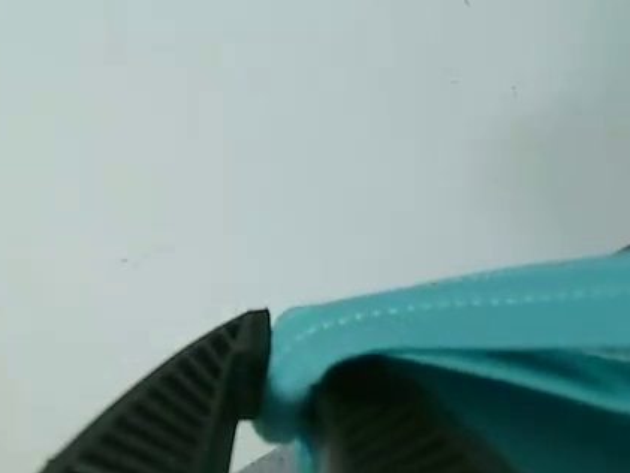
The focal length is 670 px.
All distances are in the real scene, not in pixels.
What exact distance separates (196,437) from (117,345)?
1.133ft

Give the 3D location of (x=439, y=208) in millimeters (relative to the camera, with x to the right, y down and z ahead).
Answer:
(71, -16, 384)

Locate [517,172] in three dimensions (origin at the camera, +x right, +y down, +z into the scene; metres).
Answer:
(0.112, -0.035, 0.375)

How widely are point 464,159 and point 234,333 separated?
0.873 ft

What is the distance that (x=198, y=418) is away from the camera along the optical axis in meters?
0.10

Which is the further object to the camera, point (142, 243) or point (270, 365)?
point (142, 243)

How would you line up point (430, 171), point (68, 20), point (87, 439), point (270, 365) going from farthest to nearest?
point (430, 171)
point (68, 20)
point (270, 365)
point (87, 439)

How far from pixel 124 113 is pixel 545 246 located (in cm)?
25.0

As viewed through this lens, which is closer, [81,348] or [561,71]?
[561,71]

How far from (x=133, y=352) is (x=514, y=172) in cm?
25.5

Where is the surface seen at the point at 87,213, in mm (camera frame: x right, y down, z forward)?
(-125, -13, 372)

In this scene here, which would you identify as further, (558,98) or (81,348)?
(81,348)

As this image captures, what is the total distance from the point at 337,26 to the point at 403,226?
0.403ft

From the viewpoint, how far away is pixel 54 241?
1.249 feet

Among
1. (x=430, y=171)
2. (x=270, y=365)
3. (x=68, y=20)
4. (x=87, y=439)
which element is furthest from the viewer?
(x=430, y=171)

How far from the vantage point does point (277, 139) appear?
0.35m

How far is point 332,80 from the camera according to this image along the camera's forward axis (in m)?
0.34

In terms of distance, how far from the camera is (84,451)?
0.304 ft

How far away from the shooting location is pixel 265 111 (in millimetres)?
346

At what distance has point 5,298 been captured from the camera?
40.1 centimetres

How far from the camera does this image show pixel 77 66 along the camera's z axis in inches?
13.00

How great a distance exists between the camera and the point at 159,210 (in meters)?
0.37

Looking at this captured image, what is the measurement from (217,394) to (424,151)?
10.86 inches
